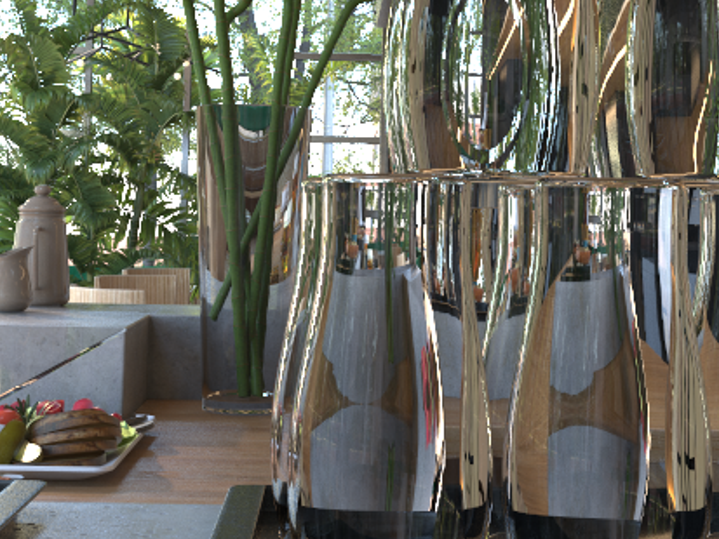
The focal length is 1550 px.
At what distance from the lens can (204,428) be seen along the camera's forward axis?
2.45 meters

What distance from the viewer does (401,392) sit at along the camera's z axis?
0.75 metres

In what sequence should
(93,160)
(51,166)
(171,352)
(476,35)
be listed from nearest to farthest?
(476,35), (171,352), (51,166), (93,160)

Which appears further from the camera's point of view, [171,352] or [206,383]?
[171,352]

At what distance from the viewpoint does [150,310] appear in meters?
2.94

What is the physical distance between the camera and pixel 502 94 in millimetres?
746

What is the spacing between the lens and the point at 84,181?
11.2 meters

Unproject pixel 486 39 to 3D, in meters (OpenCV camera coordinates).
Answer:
(0.06, -0.11, 0.75)

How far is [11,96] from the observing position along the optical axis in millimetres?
11391

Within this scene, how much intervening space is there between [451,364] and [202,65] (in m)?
1.97

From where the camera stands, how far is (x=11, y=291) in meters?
2.79

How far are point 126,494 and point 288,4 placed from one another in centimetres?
99

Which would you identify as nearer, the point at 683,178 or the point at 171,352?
the point at 683,178

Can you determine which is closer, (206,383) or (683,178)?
(683,178)

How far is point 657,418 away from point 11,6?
49.0 feet

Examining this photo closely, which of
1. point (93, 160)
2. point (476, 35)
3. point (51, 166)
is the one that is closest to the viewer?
point (476, 35)

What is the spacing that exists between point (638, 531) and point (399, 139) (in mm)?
255

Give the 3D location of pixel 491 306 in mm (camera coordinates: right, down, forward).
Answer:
(76, 21, 893)

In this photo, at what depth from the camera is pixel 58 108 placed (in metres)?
11.2

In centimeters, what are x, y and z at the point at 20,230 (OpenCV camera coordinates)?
(-65, -8, 298)

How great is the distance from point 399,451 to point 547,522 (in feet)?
0.26

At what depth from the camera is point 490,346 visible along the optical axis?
0.88m

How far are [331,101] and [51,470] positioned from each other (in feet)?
43.7
